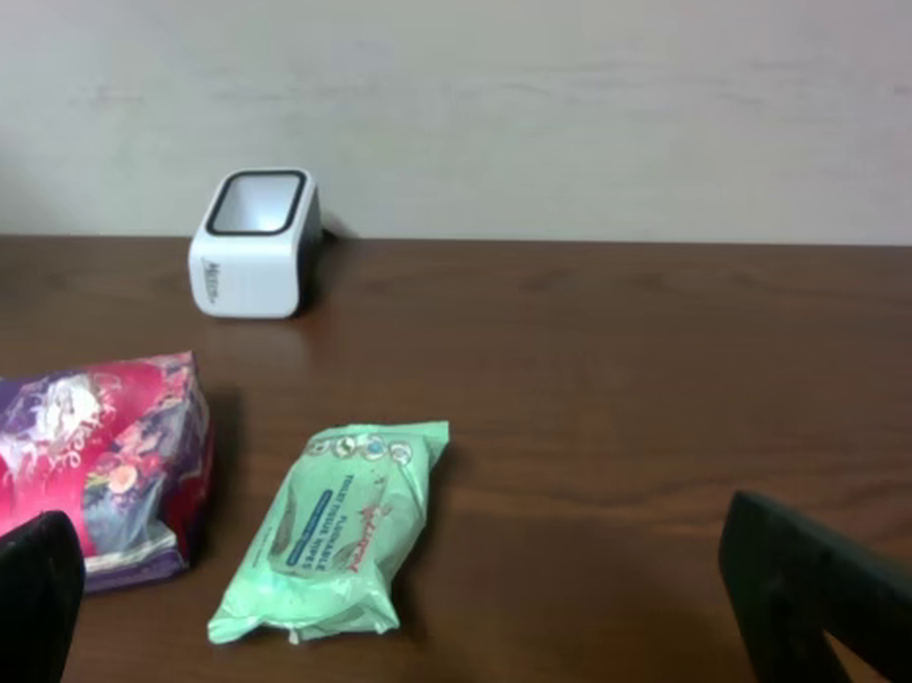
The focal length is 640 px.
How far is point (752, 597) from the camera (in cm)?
8.7
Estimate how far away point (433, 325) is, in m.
0.48
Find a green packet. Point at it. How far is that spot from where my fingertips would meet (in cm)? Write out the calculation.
Where the fingertips would meet: pixel (386, 561), depth ≈ 9.5 cm
Green packet: pixel (343, 523), depth ≈ 28.0 cm
Forward = object depth - fingertip depth = 28.0 - 9.5 = 18.5 cm
Right of the fingertips ≈ -1.9 cm
Down from the fingertips ≈ 5.1 cm
Straight-line distance = √(forward² + right² + down²) = √(18.5² + (-1.9)² + 5.1²) = 19.3 cm
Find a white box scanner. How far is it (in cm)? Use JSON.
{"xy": [261, 231], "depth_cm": 48.3}
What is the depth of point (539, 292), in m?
0.51
